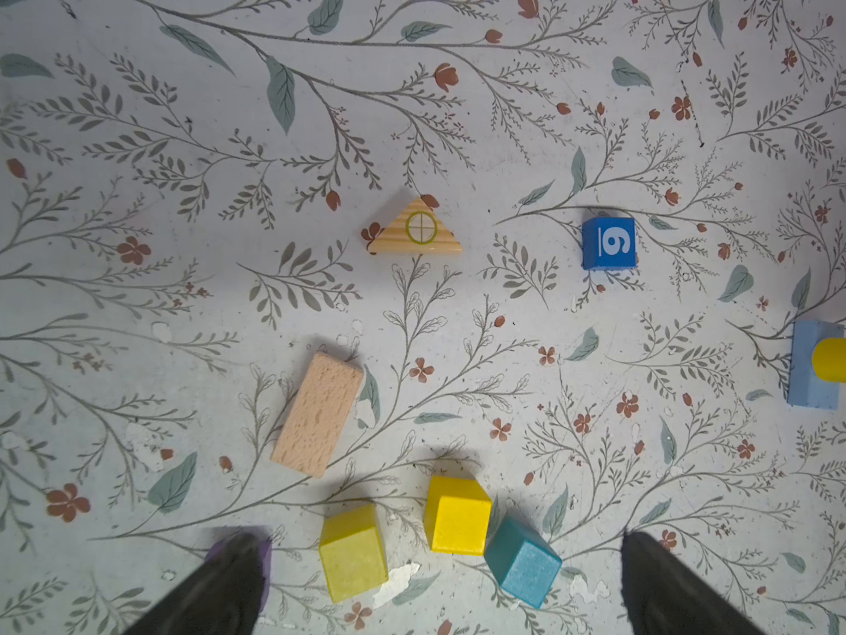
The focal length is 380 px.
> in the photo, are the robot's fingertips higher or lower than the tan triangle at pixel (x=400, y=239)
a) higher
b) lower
b
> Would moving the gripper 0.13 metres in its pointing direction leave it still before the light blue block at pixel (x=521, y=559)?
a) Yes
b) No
b
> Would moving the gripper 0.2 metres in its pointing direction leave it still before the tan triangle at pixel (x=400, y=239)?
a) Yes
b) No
b
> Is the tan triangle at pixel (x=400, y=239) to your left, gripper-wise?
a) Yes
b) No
a
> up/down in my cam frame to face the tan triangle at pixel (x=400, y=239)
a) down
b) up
b
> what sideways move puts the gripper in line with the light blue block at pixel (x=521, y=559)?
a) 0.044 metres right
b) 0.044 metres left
a
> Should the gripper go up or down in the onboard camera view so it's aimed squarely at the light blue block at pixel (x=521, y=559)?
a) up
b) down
b
